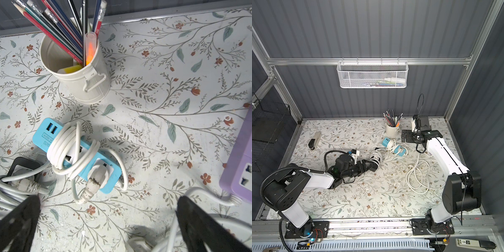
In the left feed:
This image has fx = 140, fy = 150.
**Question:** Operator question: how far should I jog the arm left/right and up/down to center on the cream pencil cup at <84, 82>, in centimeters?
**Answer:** 4 cm left / 4 cm up.

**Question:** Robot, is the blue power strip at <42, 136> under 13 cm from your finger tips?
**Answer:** Nope.

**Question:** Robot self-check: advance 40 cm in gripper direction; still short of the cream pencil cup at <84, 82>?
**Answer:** Nope.

